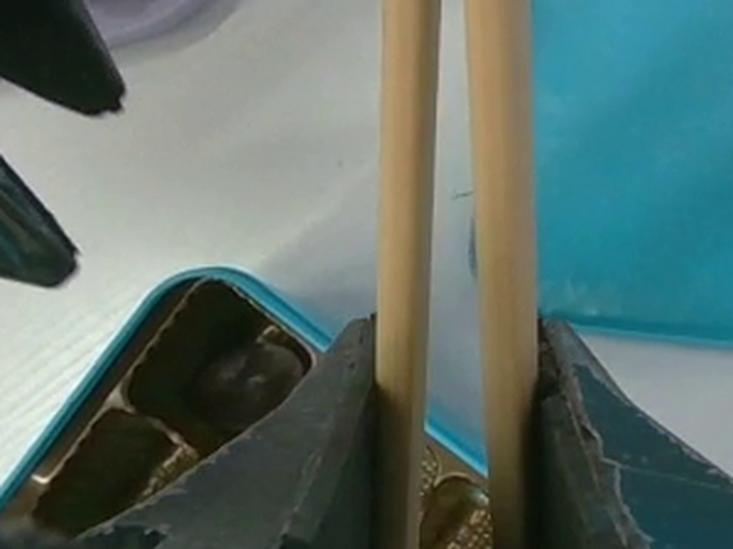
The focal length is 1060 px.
(1) Report the depth value at the spot at pixel <589, 408>. (Unit: millimetres) Number only.
Solution: 105
(2) Work out how much farther the spot at pixel <239, 412> lies from the camera than the spot at pixel <239, 454> does. (Unit: millimetres) Number only.
Solution: 206
(3) I'm wondering how far the spot at pixel <234, 219> is from the spot at pixel <170, 474>. (Unit: millimetres) Number only.
Solution: 89
